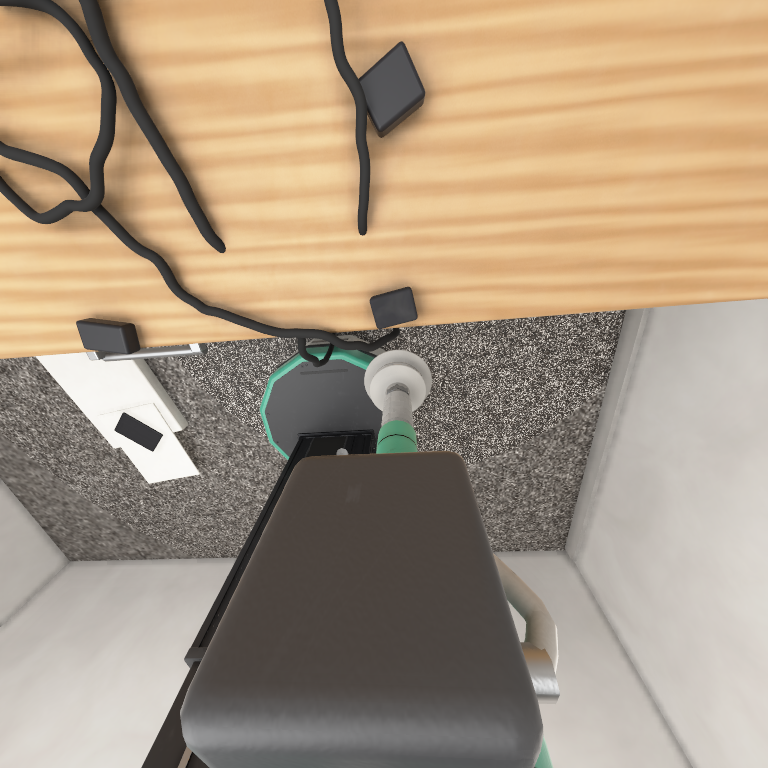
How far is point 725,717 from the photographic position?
33.24 inches

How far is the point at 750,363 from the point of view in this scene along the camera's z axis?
28.65 inches

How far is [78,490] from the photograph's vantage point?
1.606m

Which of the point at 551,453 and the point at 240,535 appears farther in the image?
the point at 240,535

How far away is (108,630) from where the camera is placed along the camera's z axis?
4.893ft

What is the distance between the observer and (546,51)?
298mm

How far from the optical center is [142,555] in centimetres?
182.9

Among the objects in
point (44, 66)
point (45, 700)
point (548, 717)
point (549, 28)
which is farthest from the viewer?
point (45, 700)

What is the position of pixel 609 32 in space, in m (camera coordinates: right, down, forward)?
(0.229, -0.358, 0.291)

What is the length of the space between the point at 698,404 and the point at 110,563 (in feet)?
10.123

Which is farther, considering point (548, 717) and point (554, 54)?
point (548, 717)

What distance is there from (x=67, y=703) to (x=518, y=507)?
224.3 centimetres

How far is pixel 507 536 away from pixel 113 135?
6.602 feet

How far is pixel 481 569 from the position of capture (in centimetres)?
3.2

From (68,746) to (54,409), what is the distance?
1.378 meters

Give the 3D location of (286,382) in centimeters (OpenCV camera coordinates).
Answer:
(-34.0, -0.5, 99.6)

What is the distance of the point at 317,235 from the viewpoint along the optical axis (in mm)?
378

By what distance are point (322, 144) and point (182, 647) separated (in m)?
2.099

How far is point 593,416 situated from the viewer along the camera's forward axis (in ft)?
4.221

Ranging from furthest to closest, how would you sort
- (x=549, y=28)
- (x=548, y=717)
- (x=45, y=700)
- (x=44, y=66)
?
(x=45, y=700)
(x=548, y=717)
(x=44, y=66)
(x=549, y=28)

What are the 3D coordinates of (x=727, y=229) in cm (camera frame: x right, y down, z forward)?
(43.0, -19.4, 35.8)

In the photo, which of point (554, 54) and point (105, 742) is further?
point (105, 742)

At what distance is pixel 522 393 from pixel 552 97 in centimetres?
109.0
